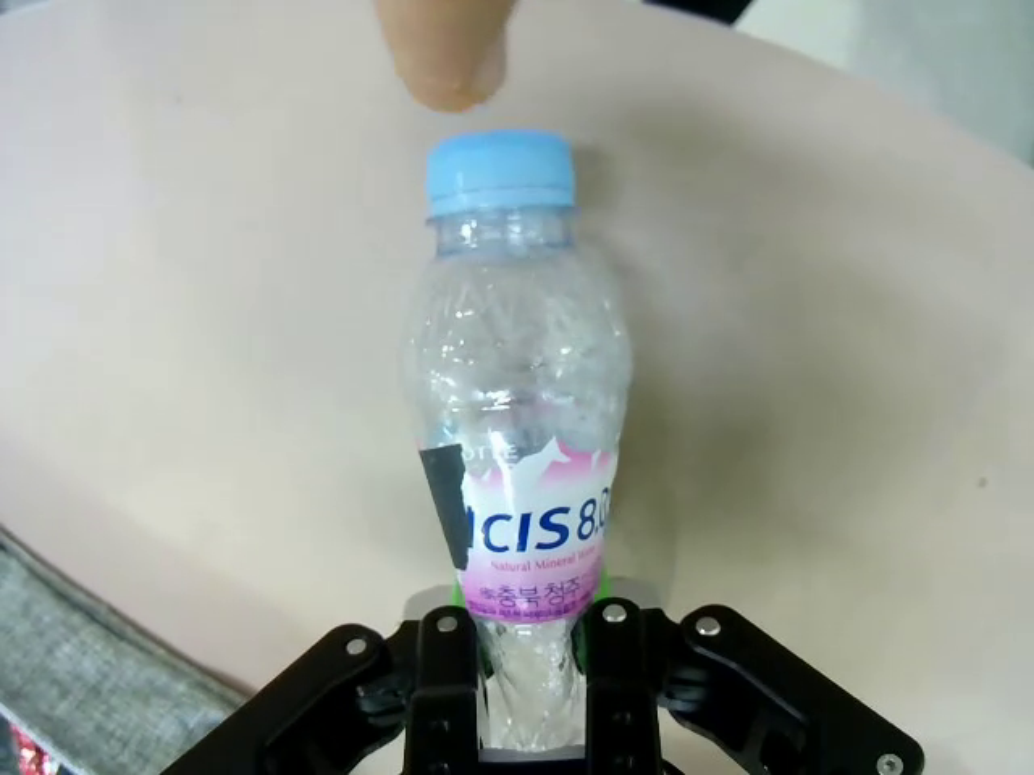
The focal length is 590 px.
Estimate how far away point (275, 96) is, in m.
0.153
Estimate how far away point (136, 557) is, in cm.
21.2
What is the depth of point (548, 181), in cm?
10.0
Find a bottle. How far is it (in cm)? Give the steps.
Location: (519, 354)
Edges: (419, 440), (617, 440)
Size in pixels = 617 − 419 = 198 px
Actual size ≈ 3.4 cm
Depth = focal length × actual size ÷ size in pixels = 590 × 3.4 ÷ 198 = 10.1 cm
